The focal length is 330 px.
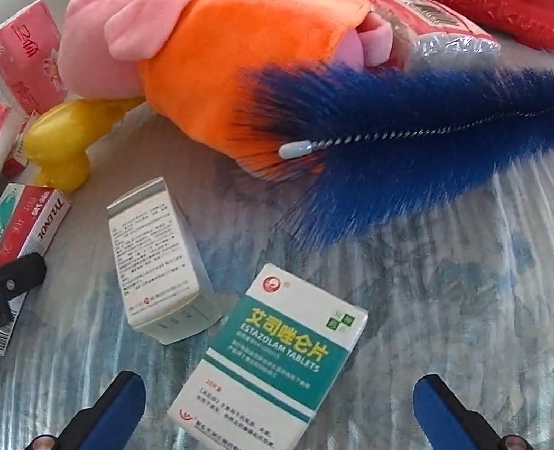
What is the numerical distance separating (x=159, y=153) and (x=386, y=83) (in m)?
0.134

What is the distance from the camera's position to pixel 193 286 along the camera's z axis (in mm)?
107

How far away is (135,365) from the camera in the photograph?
0.122m

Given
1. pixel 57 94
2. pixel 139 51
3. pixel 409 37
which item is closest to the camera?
pixel 139 51

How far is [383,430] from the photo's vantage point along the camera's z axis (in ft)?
0.324

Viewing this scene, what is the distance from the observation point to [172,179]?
175 millimetres

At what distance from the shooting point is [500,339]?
0.110 m

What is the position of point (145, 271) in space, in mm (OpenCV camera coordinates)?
(-49, 16, 113)

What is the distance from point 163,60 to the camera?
0.127 metres

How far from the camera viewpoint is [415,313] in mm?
122

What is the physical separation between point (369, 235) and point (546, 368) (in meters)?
0.108

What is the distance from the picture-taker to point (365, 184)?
11.4 centimetres

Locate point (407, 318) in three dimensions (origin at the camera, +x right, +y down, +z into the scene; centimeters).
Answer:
(5.4, 3.7, 12.1)

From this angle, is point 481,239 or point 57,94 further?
point 57,94

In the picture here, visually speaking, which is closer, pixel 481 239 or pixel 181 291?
pixel 181 291

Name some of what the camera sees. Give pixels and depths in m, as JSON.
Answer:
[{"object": "white box", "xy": [155, 263], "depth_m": 0.114}, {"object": "blue bottle brush", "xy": [425, 135], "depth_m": 0.130}, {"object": "teal-and-white tablet box", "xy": [277, 374], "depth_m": 0.083}, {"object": "pink-and-orange plush pig", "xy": [223, 51], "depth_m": 0.117}]

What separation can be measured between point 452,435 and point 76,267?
7.31 inches

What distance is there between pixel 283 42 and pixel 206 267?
102 millimetres
